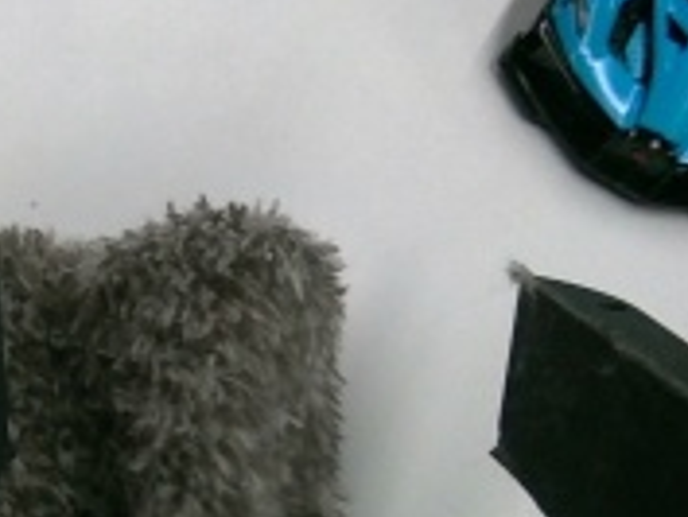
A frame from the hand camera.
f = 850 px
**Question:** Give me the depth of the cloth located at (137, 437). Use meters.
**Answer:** 0.106 m

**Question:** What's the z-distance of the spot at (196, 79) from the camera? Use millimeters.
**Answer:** 178 mm

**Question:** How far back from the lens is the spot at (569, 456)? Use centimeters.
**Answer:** 9.3 cm

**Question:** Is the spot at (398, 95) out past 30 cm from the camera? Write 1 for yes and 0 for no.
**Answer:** 0

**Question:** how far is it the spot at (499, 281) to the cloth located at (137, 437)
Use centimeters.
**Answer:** 9.0 cm

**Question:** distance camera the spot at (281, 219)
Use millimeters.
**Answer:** 121 mm

